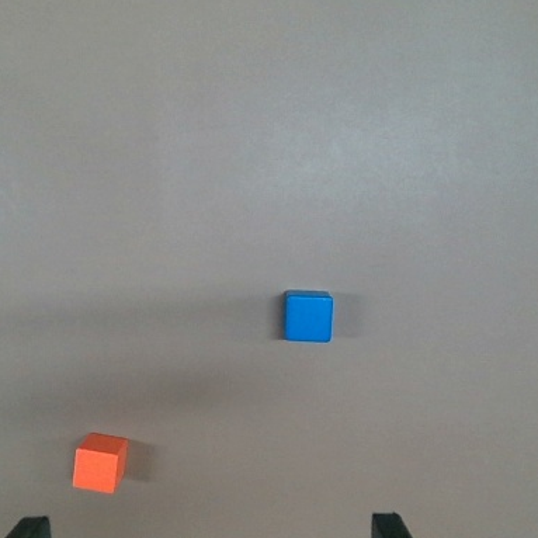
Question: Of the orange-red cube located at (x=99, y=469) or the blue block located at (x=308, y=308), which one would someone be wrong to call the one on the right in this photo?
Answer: The orange-red cube

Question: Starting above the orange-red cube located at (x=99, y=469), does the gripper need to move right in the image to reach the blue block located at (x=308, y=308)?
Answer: Yes

